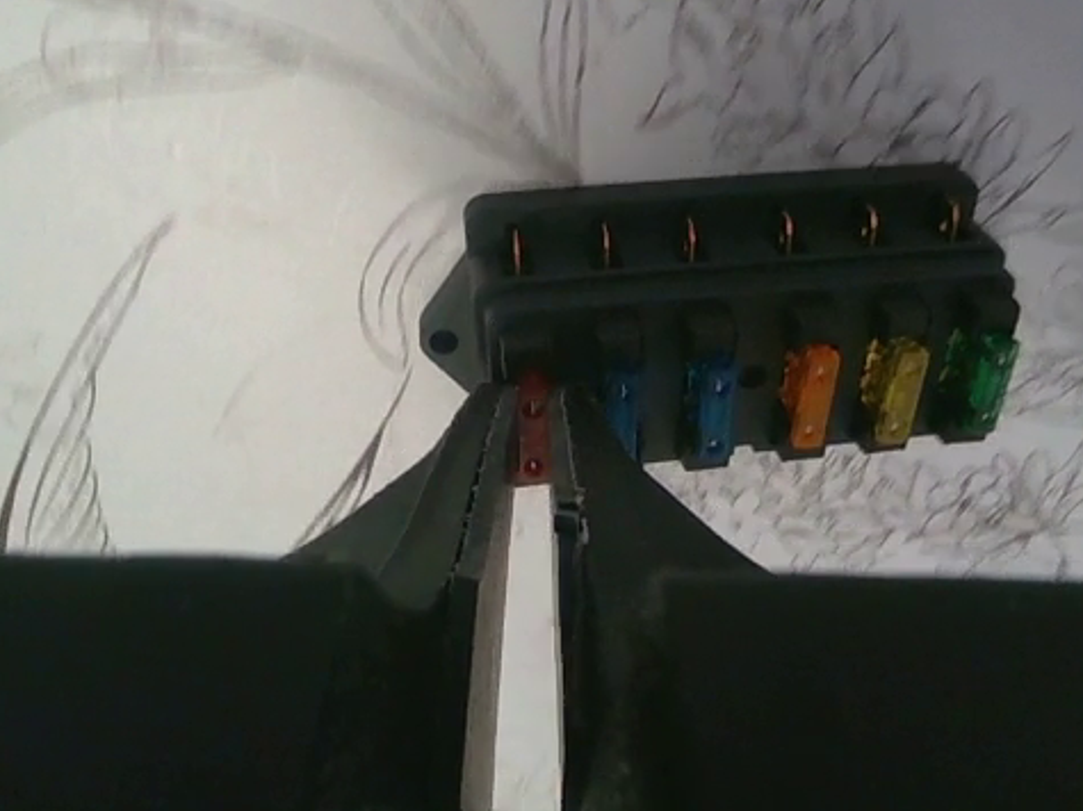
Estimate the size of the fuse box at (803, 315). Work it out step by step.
Actual size: about 10.4 cm
Opposite edges: (422, 342), (1016, 301)
Size in pixels = sqrt((1016 - 422)^2 + (342 - 301)^2) = 595 px
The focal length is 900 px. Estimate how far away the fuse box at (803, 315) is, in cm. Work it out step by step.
Distance = focal length * actual size / size in pixels = 900 * 10.4 / 595 = 15.7 cm
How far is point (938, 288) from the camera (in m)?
0.152
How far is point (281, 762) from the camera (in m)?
0.042
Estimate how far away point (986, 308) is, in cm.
14.9
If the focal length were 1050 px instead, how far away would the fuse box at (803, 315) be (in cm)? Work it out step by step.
Distance = focal length * actual size / size in pixels = 1050 * 10.4 / 595 = 18.4 cm
